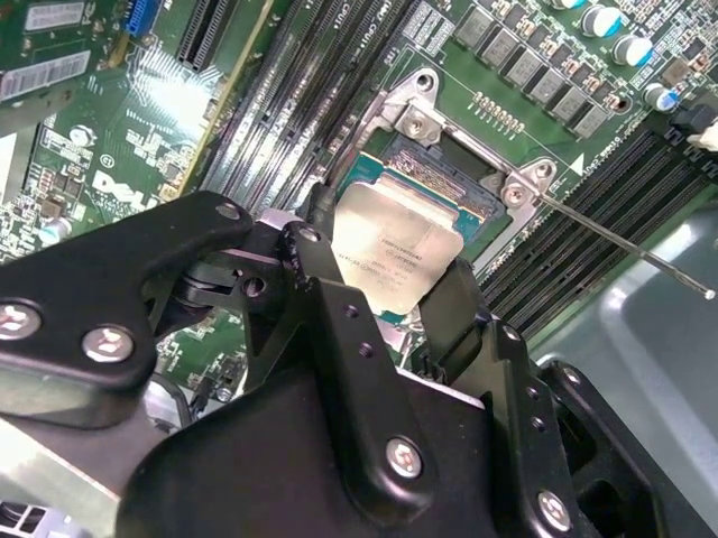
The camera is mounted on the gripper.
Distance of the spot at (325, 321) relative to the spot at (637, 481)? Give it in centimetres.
7.0 cm
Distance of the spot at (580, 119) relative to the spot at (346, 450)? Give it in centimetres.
14.0 cm
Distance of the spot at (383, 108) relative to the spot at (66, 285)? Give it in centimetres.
11.6 cm
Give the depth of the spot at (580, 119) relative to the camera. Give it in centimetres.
15.1 cm
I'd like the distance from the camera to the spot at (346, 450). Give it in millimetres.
63 mm
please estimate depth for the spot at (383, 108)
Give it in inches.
6.0 in
